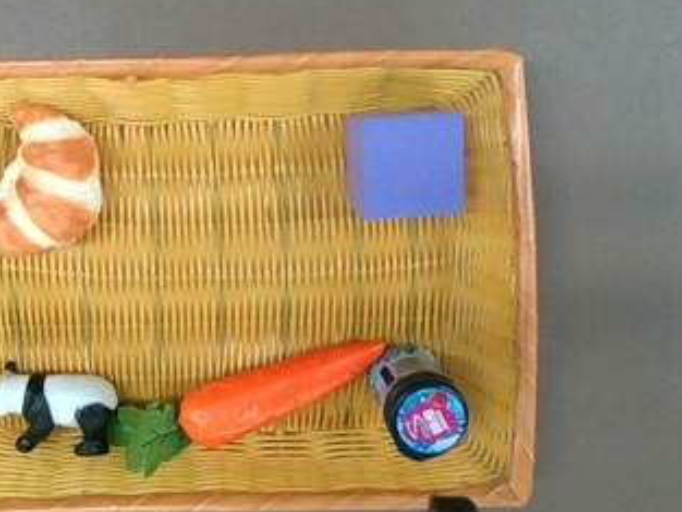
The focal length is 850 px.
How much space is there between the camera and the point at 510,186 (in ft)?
1.714

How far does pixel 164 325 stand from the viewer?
564 millimetres

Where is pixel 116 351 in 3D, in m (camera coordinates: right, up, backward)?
(-0.153, -0.065, -0.562)

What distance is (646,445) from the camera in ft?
2.061

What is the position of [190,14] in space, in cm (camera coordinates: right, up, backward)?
(-9.9, 15.8, -53.9)

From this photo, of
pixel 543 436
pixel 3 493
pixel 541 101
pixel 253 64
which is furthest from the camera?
pixel 543 436

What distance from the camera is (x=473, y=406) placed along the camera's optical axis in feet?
1.914

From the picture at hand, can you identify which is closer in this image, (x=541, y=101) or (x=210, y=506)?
(x=210, y=506)

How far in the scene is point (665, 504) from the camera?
0.638m

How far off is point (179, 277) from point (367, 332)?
13.2 cm

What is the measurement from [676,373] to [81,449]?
411 mm

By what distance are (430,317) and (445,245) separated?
1.97 inches

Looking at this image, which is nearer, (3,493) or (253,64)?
(253,64)

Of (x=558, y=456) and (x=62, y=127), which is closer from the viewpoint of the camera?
(x=62, y=127)

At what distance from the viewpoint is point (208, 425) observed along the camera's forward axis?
0.542 m

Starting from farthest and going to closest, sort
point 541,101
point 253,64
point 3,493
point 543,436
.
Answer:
1. point 543,436
2. point 541,101
3. point 3,493
4. point 253,64

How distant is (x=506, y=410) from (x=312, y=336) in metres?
0.132

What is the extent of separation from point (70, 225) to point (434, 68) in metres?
0.239

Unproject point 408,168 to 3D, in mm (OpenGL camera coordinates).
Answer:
(38, 52, -505)

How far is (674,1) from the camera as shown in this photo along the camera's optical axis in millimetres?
580

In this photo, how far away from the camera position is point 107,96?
506 mm

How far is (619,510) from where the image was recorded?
0.634 m

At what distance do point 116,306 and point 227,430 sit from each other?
11.1cm
